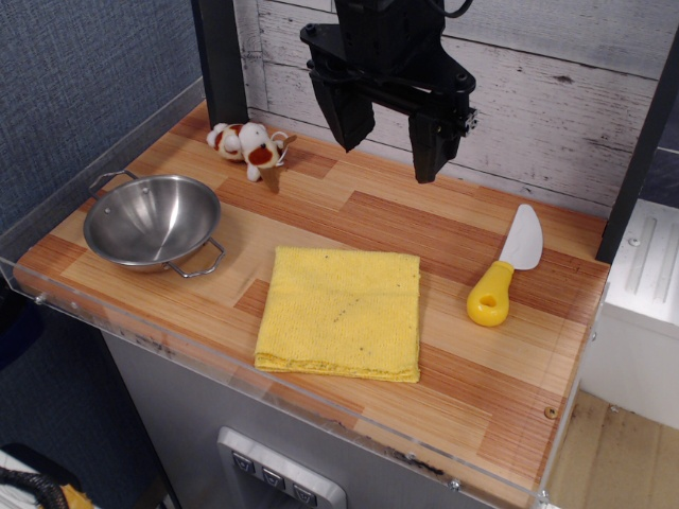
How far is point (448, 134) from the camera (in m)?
0.32
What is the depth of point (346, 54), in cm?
31.0
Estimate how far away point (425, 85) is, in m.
0.29
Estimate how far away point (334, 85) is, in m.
0.34
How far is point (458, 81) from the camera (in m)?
0.29
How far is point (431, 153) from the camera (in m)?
0.32
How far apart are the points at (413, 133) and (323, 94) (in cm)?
5.9
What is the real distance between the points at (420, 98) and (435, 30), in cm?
3.3
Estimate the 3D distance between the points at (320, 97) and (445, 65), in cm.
7.6
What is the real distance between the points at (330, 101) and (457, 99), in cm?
7.7
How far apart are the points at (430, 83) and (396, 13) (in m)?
0.03
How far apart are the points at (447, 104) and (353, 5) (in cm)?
6.2
